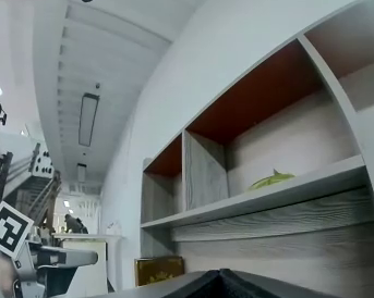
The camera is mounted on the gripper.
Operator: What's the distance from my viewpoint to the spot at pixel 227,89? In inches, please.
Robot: 12.5 in
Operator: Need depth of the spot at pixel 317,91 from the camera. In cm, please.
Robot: 27.5 cm
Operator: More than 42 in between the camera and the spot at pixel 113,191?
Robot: yes
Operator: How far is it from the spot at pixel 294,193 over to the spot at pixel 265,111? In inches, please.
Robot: 9.2 in
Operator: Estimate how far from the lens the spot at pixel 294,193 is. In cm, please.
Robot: 17.1 cm
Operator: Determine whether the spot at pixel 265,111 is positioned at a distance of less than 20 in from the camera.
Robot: yes
